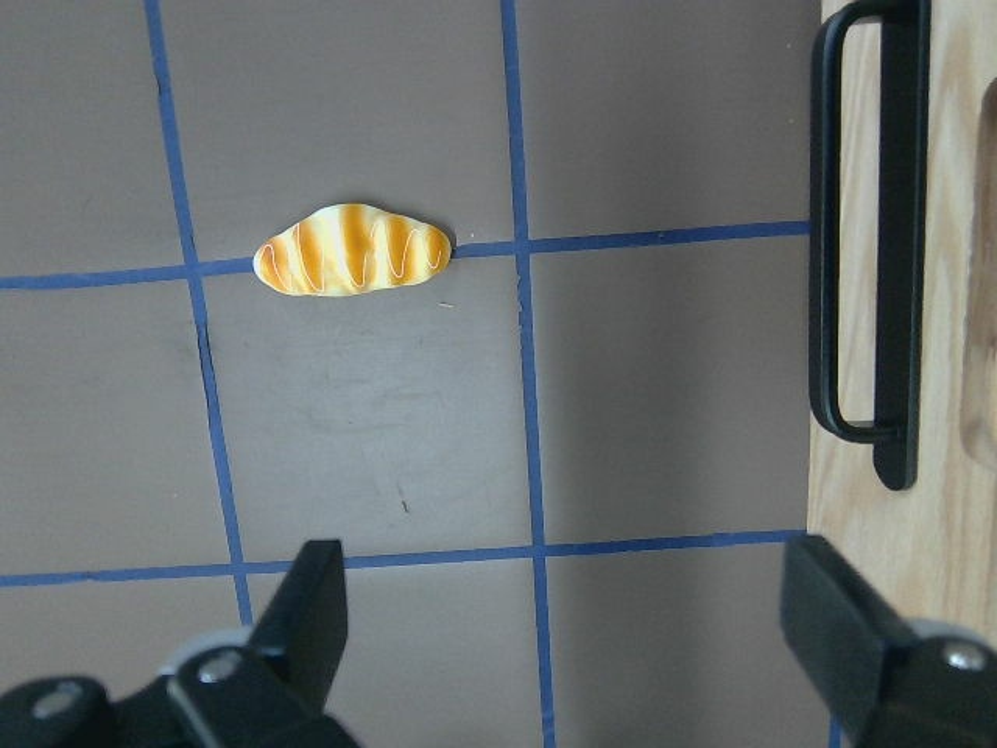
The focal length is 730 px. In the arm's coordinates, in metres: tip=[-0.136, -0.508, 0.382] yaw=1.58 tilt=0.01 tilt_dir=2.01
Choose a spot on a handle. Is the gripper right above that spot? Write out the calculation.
Handle: pixel (891, 432)
Where the gripper would land: (532, 320)
Offset right in the image ~ 0.152 m
Offset up in the image ~ -0.021 m
Image right, in the arm's axes = (cos(yaw), sin(yaw)) = (cos(1.58), sin(1.58)) = (-0.009, 1.000)
Image up, in the arm's axes = (-sin(yaw), cos(yaw)) = (-1.000, -0.009)
Move = offset right * image right + offset up * image up = 0.152 * (-0.009, 1.000) + (-0.021) * (-1.000, -0.009) = (0.020, 0.152) m
Target = tip + move = (-0.136, -0.508) + (0.020, 0.152) = (-0.116, -0.356) m
Length of the move = sqrt(0.020**2 + 0.152**2) = 0.153 m
Lined up (within 0.02 m)? 0.153 >= 0.02, so no
